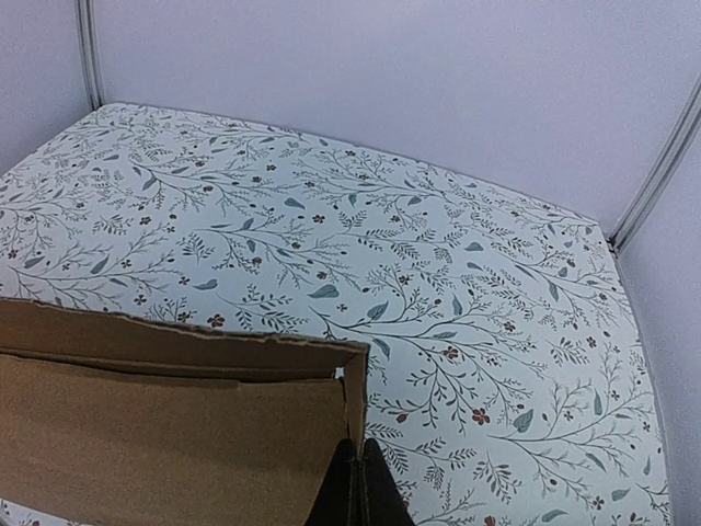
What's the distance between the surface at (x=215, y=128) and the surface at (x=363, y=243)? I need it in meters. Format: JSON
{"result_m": 0.390}
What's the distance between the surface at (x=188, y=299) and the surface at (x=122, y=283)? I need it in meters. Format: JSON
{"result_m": 0.089}
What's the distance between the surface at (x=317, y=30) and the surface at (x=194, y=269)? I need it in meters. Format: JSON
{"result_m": 0.430}
